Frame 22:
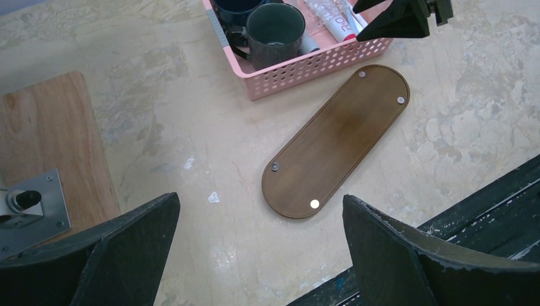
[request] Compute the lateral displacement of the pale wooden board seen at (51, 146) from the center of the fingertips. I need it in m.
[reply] left 0.345
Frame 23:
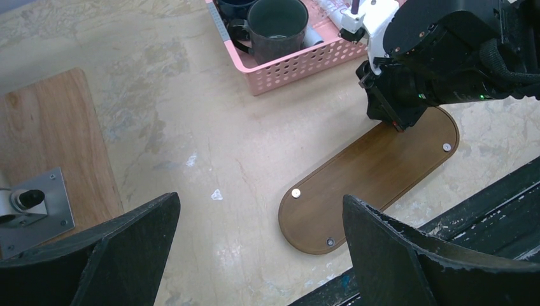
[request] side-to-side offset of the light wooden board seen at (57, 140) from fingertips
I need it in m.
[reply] left 0.336
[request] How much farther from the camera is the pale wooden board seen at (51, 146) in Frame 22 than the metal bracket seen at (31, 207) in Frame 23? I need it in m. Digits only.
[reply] 0.067
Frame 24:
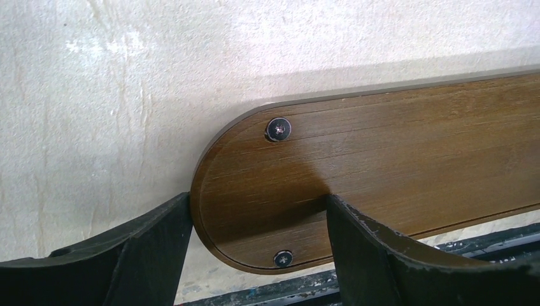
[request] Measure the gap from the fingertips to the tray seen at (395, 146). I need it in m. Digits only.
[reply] 0.080
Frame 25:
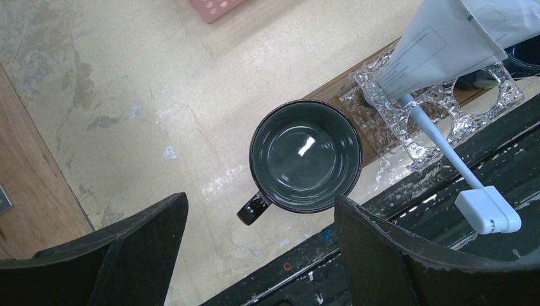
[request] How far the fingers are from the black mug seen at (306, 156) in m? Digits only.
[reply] 0.158
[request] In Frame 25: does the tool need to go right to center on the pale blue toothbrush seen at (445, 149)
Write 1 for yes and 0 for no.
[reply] 1
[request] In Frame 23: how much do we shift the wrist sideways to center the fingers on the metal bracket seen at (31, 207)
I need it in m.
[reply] left 0.316
